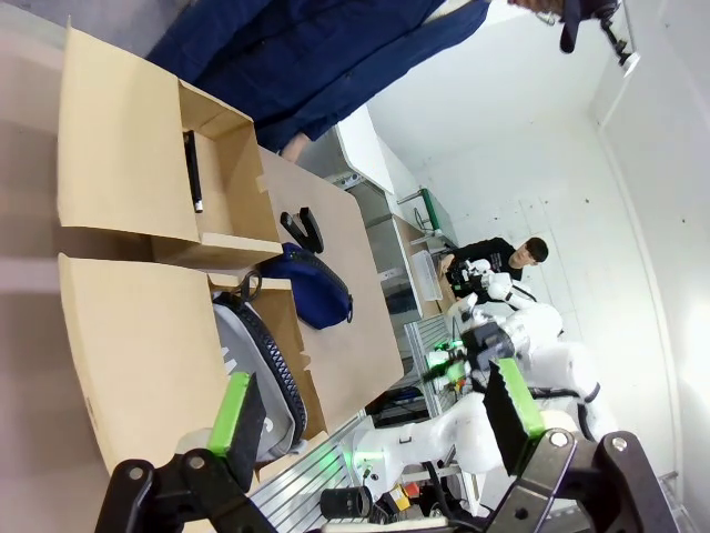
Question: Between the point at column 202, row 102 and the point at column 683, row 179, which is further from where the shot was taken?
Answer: point at column 683, row 179

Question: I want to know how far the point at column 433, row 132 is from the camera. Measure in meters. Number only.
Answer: 3.20

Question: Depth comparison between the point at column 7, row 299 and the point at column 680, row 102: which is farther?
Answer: point at column 680, row 102

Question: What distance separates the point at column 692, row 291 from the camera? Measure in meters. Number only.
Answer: 2.26

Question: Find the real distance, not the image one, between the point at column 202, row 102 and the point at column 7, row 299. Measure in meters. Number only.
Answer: 0.40

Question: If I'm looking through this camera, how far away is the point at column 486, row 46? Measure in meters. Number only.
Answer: 2.30

